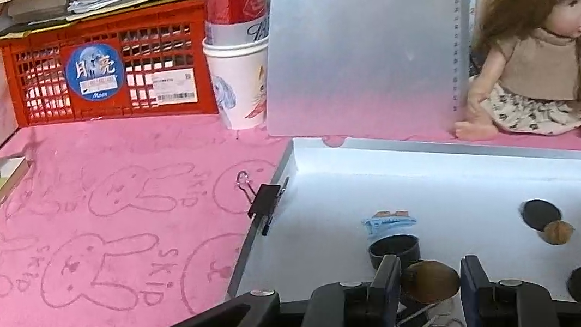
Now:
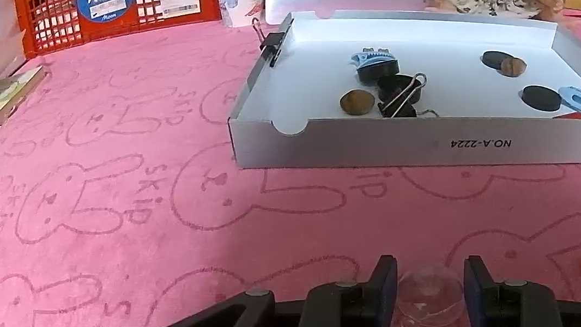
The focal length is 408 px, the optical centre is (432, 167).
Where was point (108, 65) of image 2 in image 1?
[92, 170]
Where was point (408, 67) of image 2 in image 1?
[431, 237]
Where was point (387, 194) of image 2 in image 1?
out of view
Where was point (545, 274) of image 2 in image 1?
out of view
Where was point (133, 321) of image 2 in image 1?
out of view
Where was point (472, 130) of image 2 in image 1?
out of view
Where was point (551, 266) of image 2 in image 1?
out of view
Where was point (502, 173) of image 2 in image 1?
out of view
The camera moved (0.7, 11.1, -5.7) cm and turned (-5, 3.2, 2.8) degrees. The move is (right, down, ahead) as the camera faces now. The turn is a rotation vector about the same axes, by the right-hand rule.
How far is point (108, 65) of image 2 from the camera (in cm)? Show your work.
In image 1: (92, 170)
Lens distortion: too large to triangulate
Depth ≈ 34.7 cm
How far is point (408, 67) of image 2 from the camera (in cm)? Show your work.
In image 1: (431, 237)
Lens distortion: small
Without the rotation = (431, 237) rotated by (5, -3.2, -2.8) degrees = (411, 201)
Disparity in y = 201 - 67 = 134 px
Pixels from centre = 201 - 167 = 34 px
Depth = (focal length · move down - pixels from centre · move ahead) / disparity = (408 · 11.1 - 34 · (-5.7)) / 134 = (4528.8 - (-193.8)) / 134 = 4722.6 / 134 = 35.2 cm
